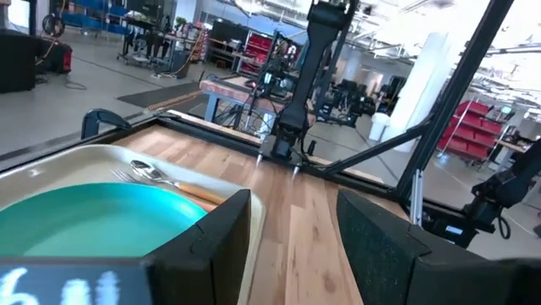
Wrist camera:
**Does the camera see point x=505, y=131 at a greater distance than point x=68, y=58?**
yes

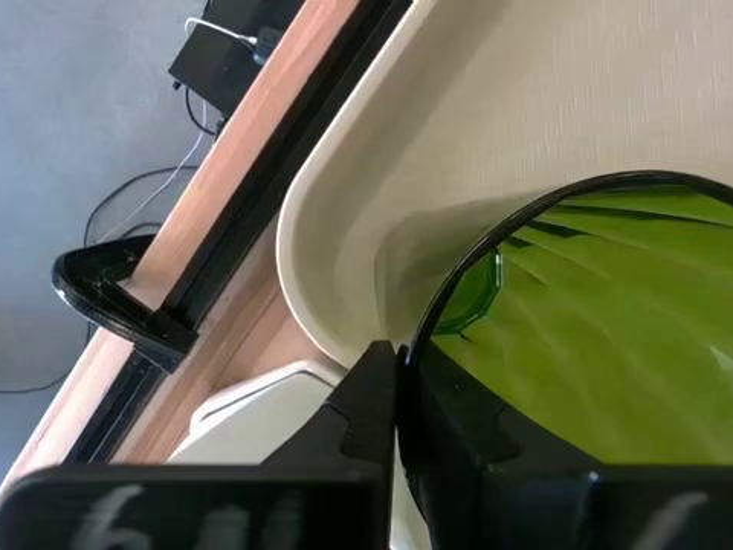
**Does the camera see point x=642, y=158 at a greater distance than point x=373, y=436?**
yes

